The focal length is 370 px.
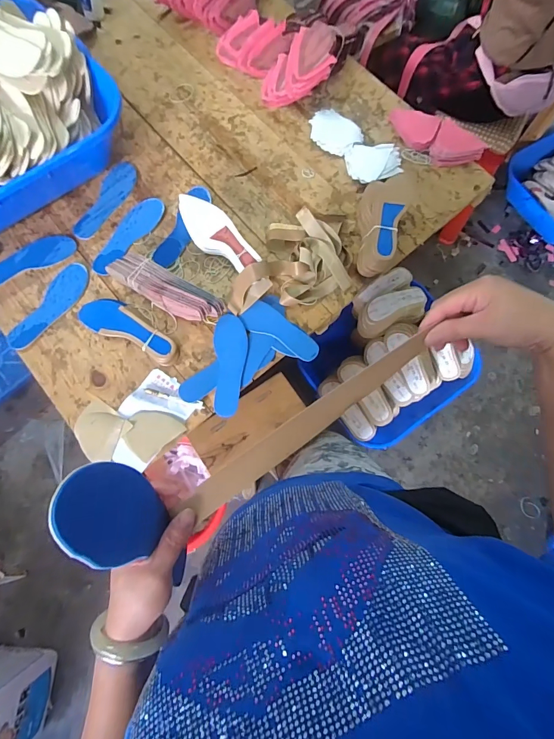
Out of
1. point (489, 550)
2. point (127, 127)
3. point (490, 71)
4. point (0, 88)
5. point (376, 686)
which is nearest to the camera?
point (376, 686)

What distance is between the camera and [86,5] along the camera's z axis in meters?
1.097

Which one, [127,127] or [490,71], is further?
[490,71]

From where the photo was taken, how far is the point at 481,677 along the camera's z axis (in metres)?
0.183

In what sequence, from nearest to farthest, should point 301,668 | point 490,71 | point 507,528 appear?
point 301,668
point 490,71
point 507,528

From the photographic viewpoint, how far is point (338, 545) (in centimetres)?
26.7

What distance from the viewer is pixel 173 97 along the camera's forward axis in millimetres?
1062

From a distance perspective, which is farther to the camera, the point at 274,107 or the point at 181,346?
the point at 274,107

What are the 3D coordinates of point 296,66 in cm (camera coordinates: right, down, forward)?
(5.1, -79.1, 97.7)

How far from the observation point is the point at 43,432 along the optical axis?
1.536 meters

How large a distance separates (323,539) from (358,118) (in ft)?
3.776

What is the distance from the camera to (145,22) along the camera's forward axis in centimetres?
114.8

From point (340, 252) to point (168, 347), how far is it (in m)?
0.456

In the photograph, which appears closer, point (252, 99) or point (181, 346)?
point (181, 346)

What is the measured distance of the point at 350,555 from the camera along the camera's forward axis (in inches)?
10.01

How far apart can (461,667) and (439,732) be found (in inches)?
1.15

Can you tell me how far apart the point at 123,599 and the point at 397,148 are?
114.4 centimetres

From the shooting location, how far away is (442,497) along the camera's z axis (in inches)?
19.71

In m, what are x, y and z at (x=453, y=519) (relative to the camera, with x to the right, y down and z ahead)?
(0.227, 0.193, 0.483)

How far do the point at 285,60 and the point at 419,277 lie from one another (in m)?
1.117

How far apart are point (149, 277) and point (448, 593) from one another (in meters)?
0.793

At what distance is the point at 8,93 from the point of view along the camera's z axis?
835 mm

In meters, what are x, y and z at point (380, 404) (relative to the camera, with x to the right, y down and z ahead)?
(0.357, 0.122, 1.285)
